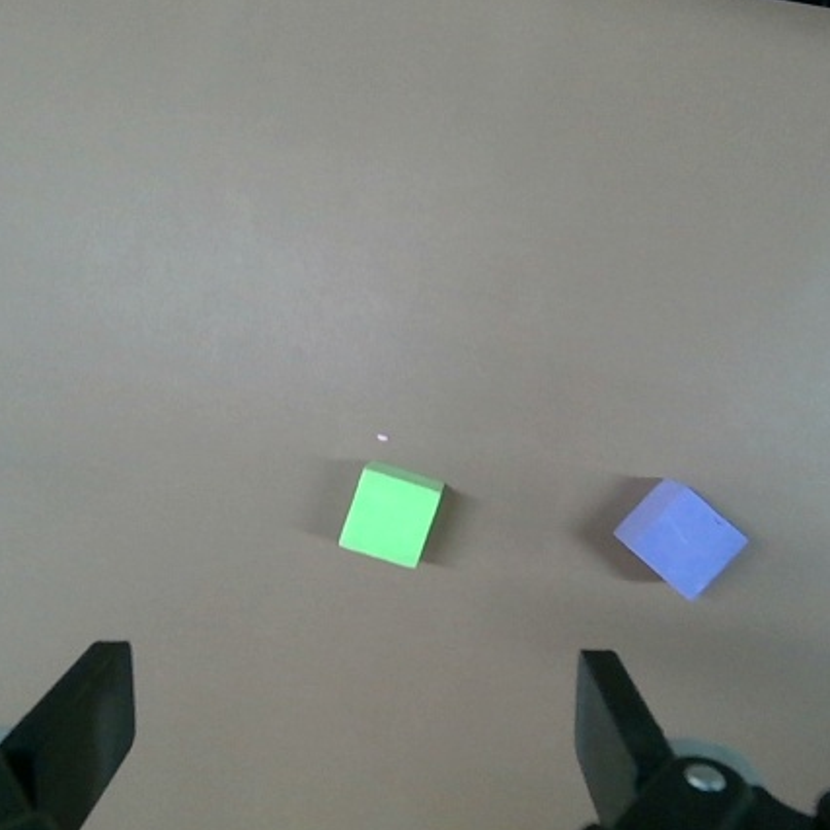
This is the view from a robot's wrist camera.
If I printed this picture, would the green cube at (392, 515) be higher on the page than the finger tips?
Yes.
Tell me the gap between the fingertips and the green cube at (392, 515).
38.8 centimeters.
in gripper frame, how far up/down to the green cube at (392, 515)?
Down by 5.4 centimeters.
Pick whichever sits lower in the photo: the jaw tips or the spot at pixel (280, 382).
The jaw tips.
